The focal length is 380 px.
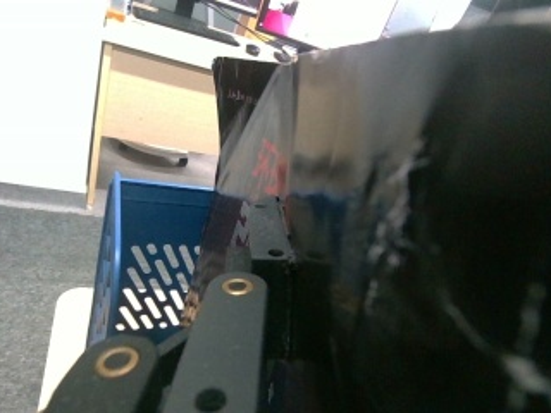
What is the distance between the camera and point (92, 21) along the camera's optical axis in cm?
117.3

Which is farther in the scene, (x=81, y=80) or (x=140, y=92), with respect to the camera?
(x=140, y=92)

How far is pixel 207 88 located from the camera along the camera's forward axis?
4.750 feet

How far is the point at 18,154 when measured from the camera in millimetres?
1334

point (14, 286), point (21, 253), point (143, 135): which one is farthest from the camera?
point (143, 135)

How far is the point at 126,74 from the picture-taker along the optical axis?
1.314 metres

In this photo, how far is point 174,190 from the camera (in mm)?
223

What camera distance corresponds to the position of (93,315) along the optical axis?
24.0cm

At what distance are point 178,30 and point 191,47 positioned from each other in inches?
6.77

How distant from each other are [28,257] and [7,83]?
0.593 metres

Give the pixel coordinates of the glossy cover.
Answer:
(331,155)

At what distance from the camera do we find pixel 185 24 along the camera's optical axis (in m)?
1.529

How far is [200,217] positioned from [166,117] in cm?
133.0

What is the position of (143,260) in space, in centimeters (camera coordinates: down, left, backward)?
(3.7, 8.9, -24.6)

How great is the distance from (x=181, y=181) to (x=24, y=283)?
3.190 ft

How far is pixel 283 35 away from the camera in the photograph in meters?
1.783

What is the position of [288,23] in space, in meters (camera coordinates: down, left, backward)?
(-0.863, -0.058, -1.760)

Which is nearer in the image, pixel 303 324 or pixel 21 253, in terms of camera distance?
pixel 303 324
